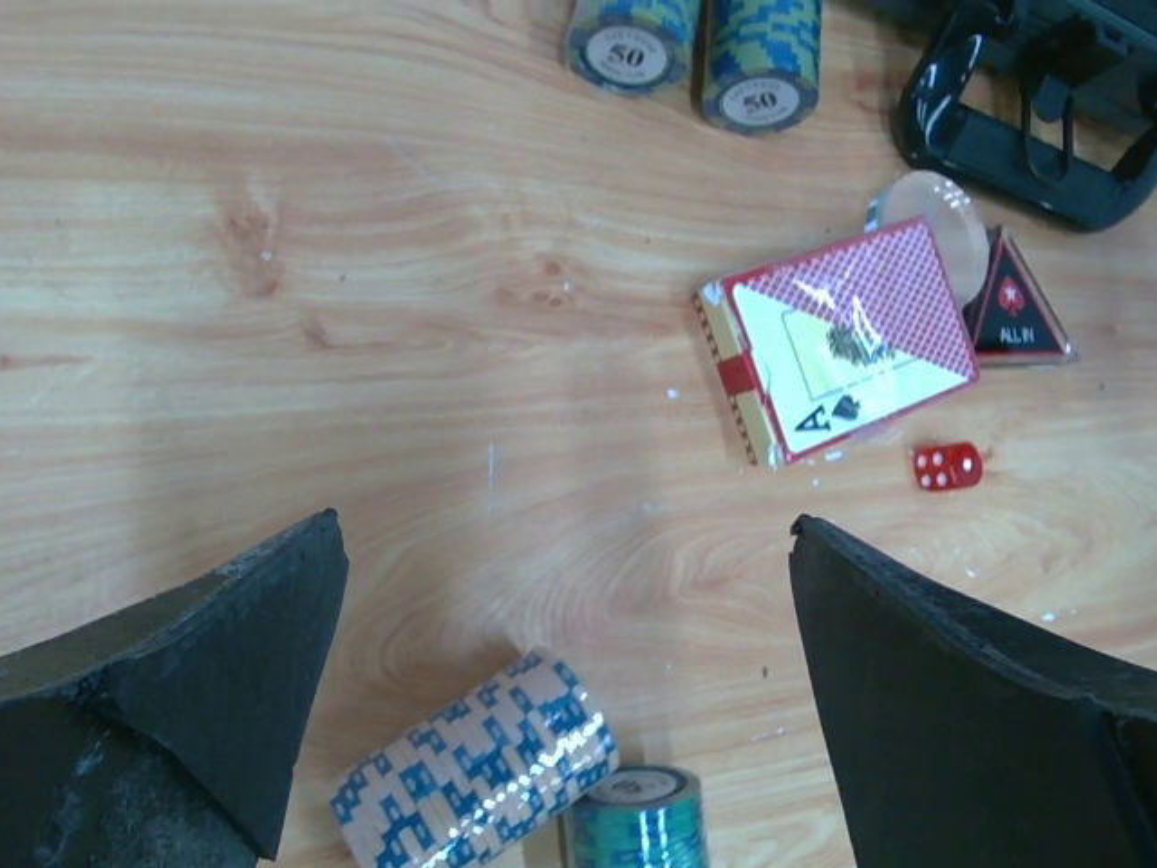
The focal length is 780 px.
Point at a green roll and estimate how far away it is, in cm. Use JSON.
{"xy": [637, 818], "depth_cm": 20.5}
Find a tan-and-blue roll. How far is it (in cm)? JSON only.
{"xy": [760, 94], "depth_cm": 26.7}
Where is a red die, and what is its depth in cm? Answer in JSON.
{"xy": [946, 465], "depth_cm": 29.1}
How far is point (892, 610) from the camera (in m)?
0.103
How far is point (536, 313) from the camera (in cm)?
25.2
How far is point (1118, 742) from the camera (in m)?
0.062
